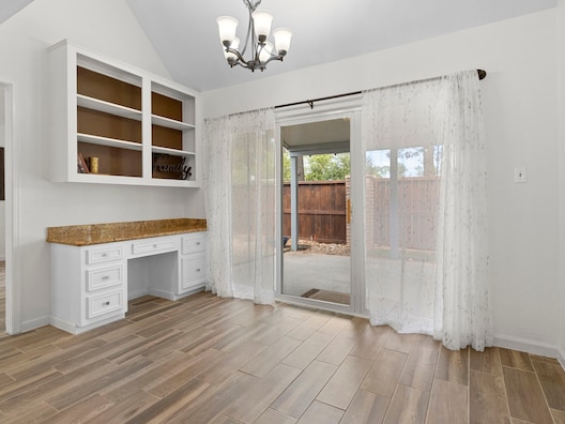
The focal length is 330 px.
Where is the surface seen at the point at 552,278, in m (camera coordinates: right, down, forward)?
(2.06, 0.51, 2.58)

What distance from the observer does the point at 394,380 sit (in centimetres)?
222

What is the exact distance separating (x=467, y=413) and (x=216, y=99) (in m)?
4.02

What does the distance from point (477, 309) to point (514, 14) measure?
2.35 metres

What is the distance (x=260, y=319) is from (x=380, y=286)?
1.22 m

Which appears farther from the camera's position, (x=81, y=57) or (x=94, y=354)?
(x=81, y=57)

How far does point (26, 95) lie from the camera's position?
9.63 feet

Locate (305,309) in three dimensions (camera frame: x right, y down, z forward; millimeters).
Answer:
(246, 1067, 3612)

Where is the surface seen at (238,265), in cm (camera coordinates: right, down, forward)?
(-55, 65, 404)

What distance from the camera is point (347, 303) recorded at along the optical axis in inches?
145

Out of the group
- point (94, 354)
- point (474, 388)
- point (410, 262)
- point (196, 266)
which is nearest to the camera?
point (474, 388)

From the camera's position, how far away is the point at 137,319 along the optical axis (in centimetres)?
327

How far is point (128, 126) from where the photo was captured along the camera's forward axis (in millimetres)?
3785

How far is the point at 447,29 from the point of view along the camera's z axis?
2.89 m

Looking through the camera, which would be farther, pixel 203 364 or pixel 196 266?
pixel 196 266

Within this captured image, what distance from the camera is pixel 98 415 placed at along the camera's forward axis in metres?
1.81

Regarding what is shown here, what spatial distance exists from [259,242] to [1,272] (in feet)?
15.2

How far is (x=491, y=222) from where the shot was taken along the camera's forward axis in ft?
9.08

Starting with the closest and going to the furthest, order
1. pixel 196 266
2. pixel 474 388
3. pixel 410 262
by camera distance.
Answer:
pixel 474 388, pixel 410 262, pixel 196 266

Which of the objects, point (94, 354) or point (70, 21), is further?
point (70, 21)

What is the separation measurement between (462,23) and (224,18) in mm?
2013

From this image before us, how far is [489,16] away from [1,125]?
7.73 metres

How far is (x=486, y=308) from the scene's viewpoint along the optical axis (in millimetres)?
2709
